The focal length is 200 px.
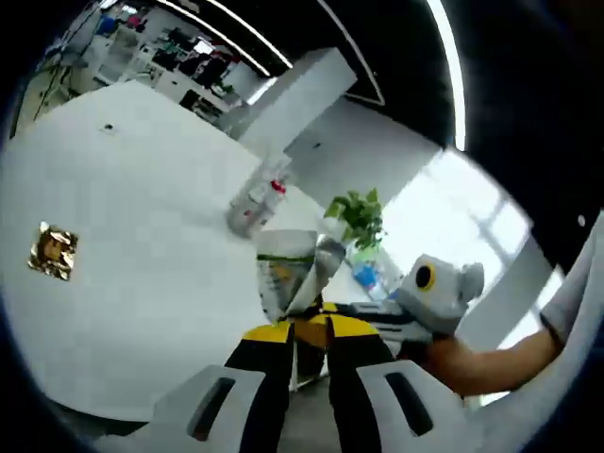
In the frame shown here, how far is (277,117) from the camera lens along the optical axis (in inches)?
101.28

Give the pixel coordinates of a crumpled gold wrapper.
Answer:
(52, 251)

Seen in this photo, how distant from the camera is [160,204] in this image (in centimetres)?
27.5

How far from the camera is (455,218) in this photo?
1.980m

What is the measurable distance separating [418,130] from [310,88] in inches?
70.42

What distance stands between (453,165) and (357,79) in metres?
2.209

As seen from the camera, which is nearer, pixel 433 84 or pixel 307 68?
pixel 433 84

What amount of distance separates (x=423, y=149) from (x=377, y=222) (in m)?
2.135

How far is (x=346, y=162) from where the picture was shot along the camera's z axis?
303.3cm

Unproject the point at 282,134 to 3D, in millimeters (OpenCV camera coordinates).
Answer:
(-348, -1393, 2795)

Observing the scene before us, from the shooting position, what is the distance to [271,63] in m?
4.397

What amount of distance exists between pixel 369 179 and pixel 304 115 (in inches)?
54.50

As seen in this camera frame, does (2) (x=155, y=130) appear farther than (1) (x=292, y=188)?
No

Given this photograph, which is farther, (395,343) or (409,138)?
(409,138)

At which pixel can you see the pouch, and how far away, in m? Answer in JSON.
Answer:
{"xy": [294, 276], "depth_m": 0.135}

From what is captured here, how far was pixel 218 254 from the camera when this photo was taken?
321 millimetres

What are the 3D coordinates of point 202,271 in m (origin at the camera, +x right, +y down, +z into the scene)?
(-0.153, 0.066, 0.264)

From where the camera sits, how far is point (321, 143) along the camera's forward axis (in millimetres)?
3411

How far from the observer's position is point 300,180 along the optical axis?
3.394 metres
